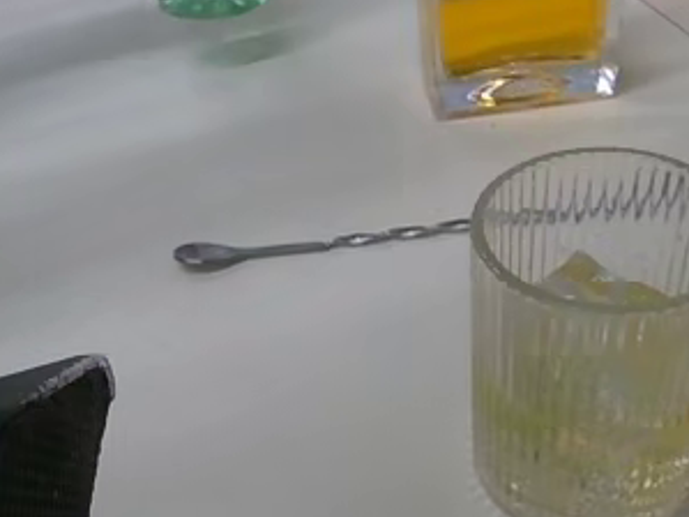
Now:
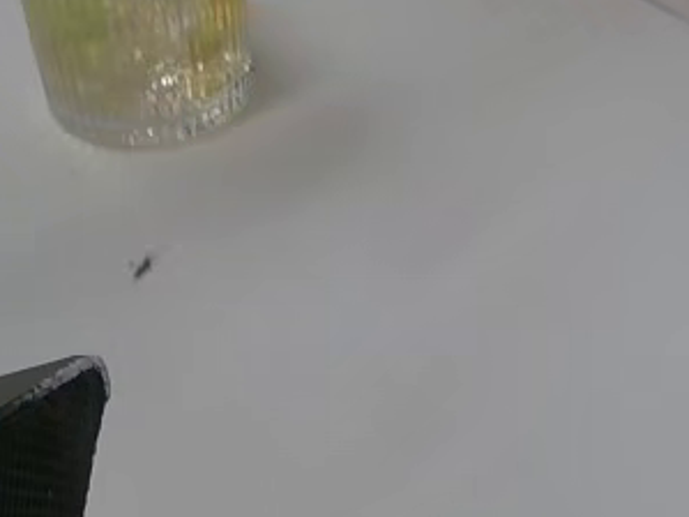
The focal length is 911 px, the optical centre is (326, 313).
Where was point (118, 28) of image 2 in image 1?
[569, 443]
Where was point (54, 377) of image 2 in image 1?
on the gripper
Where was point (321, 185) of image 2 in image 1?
out of view
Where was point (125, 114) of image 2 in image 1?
[555, 505]
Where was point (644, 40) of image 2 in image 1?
out of view
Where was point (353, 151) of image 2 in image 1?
out of view
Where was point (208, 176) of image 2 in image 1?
out of view
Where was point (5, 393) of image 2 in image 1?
on the gripper
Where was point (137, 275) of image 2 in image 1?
out of view
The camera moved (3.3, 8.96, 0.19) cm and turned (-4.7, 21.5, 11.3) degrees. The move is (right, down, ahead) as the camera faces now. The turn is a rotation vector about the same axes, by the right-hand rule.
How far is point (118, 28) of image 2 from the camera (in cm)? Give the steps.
In image 1: (569, 443)
Lens distortion: small
Corrected for the turn = (569, 443) rotated by (4.7, -21.5, -11.3) degrees = (235, 349)
Shift in y = 349 - 28 = 321 px
Pixels from centre = 349 - 313 = 36 px
Depth = (focal length * move down - pixels from centre * move ahead) / shift = (911 * 8.96 - 36 * 0.19) / 321 = (8162.56 - 6.84) / 321 = 8155.72 / 321 = 25.4 cm
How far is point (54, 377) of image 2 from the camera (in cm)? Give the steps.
In image 1: it moves with the camera, so can't triangulate
Estimated depth ~ 8.8 cm
